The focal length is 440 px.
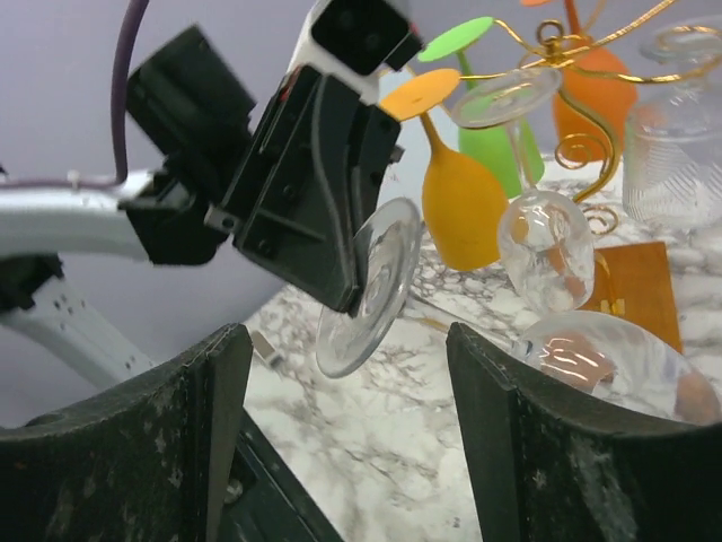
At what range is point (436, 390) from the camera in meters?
0.561

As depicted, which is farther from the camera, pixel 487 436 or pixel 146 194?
pixel 146 194

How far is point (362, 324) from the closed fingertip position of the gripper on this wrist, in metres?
0.027

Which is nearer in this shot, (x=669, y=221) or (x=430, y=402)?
(x=669, y=221)

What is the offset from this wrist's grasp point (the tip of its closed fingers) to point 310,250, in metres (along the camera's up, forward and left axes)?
(0.030, 0.048, 0.018)

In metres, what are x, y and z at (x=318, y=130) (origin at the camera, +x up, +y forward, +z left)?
(0.067, 0.206, 0.021)

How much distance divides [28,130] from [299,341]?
1.695 feet

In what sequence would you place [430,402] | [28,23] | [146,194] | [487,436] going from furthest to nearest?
1. [28,23]
2. [430,402]
3. [146,194]
4. [487,436]

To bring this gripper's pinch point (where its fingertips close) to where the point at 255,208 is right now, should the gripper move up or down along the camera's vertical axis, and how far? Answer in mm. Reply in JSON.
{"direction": "up", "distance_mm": 53}

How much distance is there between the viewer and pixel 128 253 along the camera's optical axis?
353 mm

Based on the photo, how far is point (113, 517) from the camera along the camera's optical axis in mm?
68

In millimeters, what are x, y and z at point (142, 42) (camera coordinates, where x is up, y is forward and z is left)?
(386, 727, 369)

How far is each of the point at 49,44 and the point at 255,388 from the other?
59.4 cm

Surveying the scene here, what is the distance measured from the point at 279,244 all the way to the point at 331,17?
119 millimetres

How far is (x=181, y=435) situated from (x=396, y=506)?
0.443 m

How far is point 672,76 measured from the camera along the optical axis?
25.3 cm

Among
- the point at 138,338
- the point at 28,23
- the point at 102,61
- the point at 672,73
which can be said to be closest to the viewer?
the point at 672,73

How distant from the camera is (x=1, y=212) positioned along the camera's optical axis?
35.3 cm

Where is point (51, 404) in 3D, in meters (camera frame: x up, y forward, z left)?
(-0.232, 0.776, 0.556)

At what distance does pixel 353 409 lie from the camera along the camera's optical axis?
1.961ft

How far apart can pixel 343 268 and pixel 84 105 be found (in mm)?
701

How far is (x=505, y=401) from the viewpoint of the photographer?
8.3cm

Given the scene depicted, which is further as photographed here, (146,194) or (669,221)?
(146,194)

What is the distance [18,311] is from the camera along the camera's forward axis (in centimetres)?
42.9

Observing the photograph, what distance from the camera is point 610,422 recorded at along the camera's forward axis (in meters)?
0.064

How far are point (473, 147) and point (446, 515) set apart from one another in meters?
0.377

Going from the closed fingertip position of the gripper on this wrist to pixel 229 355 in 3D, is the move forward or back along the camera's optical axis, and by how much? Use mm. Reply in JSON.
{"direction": "back", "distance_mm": 28}
